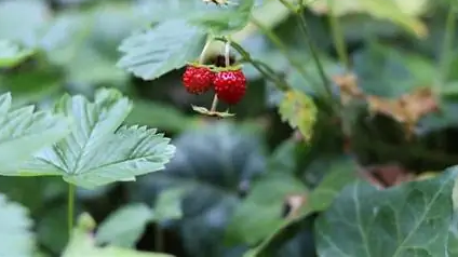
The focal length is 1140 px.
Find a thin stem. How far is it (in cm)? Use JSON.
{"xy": [311, 44], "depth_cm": 40.4}
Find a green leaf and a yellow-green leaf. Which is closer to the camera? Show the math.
Green leaf: at (100, 145), depth ≈ 35.5 cm
Yellow-green leaf: at (299, 112), depth ≈ 40.9 cm
Compare the depths: 35.5 < 40.9
Answer: green leaf
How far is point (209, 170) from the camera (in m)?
0.486
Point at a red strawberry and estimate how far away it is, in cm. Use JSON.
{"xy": [230, 85], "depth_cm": 36.8}
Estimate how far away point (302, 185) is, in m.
0.447
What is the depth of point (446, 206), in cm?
36.9
